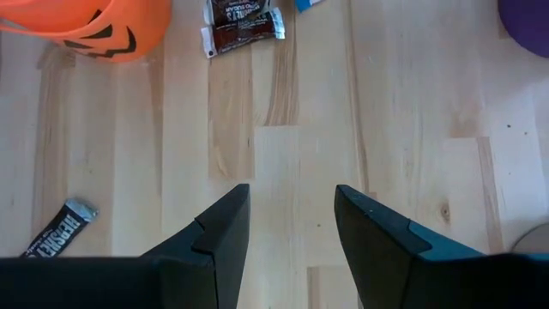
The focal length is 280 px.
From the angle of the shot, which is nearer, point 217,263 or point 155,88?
point 217,263

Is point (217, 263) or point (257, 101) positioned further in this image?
point (257, 101)

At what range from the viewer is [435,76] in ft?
0.869

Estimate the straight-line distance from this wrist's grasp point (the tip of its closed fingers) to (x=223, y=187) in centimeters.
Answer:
15.9

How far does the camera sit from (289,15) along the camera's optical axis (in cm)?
27.6

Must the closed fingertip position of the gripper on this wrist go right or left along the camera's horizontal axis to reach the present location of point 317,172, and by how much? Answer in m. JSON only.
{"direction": "right", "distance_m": 0.030}

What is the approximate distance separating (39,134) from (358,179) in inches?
12.11

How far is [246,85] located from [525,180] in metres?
0.271

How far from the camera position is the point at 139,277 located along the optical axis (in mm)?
35

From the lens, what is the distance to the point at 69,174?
262mm

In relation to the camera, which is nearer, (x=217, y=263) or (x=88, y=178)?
(x=217, y=263)

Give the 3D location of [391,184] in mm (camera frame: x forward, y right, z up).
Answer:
(254, 108, -29)

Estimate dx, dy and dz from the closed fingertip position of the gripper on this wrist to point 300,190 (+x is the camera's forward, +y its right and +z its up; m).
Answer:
(0.146, 0.015, -0.015)

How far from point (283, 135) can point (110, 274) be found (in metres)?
0.230

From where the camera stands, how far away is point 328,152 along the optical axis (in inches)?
10.19

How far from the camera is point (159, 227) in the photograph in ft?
0.835

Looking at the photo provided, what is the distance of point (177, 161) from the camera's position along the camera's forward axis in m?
0.261

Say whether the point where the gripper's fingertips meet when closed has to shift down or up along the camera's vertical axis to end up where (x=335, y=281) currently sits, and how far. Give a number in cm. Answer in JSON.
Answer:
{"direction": "down", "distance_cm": 9.4}

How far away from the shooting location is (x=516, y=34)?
0.262 m

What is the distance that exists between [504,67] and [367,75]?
0.431 feet

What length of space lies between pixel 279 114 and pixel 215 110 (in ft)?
0.199

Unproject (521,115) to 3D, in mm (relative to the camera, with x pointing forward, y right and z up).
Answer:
(258, 232, 35)

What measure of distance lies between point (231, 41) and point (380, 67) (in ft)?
0.475

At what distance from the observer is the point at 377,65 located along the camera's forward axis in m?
0.268

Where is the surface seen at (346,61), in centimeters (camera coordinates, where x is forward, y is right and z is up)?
(26.9, 7.1, 8.8)
